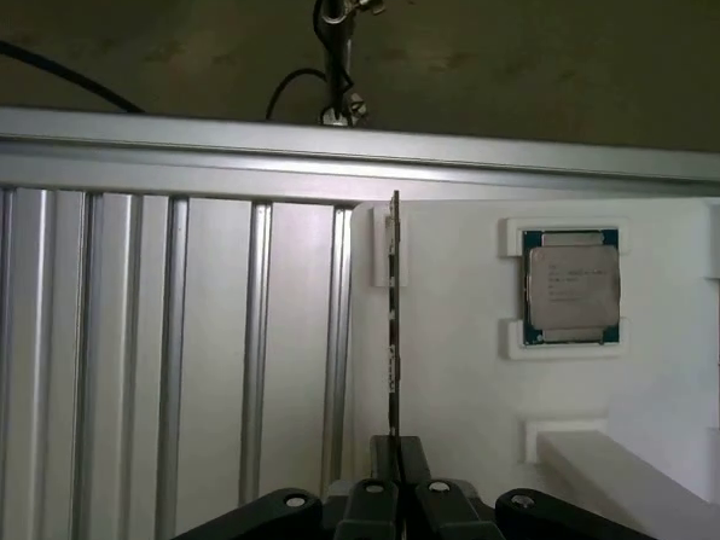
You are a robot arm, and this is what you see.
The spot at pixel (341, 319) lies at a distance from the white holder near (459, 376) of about 2.4 inches.
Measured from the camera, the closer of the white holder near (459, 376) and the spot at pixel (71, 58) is the white holder near (459, 376).
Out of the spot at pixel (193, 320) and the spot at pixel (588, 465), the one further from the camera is the spot at pixel (193, 320).
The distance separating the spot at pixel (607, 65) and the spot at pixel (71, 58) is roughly 49.2 inches.
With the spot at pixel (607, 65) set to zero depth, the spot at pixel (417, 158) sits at -35.3 inches.
